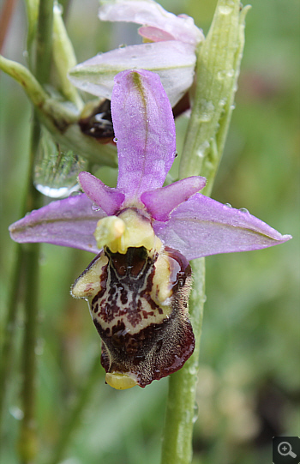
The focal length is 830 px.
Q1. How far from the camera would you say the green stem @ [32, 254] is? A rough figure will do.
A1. 3 inches

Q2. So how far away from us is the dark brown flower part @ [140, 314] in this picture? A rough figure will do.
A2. 3 inches

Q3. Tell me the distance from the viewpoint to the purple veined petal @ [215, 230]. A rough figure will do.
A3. 3 inches

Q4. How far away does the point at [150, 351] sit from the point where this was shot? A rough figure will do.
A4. 3 inches

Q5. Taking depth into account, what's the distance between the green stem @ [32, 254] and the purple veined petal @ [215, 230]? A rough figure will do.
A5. 1 inch

